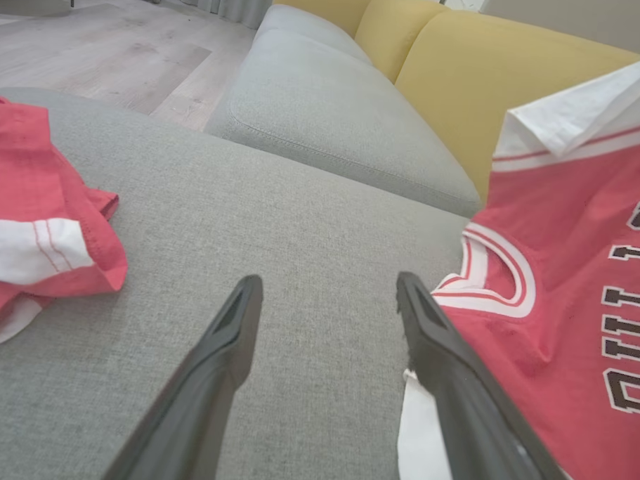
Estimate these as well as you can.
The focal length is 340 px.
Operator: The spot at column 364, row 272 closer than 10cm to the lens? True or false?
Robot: false
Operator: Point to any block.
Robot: not in view
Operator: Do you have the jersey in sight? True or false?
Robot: true
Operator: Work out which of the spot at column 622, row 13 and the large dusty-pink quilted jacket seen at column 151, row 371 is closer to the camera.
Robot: not in this picture
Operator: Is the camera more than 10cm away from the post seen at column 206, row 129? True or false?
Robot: not in this picture
